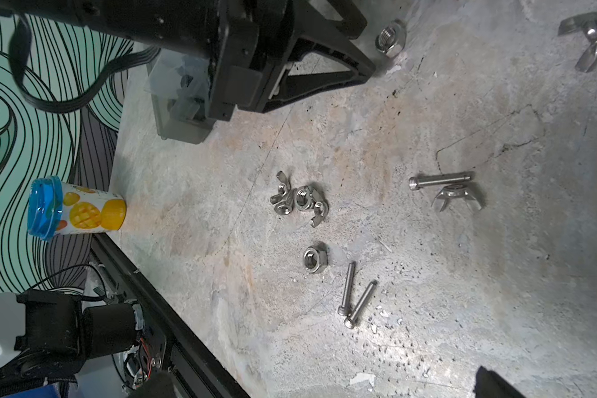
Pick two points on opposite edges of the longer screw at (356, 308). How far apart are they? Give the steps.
True size ≈ 3.6 cm
Endpoints: (347, 327), (372, 280)
Apparent size = √((372 − 347)² + (327 − 280)²) = 53 px
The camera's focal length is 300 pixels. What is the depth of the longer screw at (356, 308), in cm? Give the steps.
Distance from the camera = focal length × true size ÷ apparent size = 300 × 3.6 ÷ 53 = 20.4 cm
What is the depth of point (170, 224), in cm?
42.3
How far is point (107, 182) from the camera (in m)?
0.650
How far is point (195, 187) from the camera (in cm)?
38.7
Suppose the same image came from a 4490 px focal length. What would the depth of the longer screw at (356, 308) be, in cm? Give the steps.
Distance from the camera = focal length × true size ÷ apparent size = 4490 × 3.6 ÷ 53 = 305.0 cm
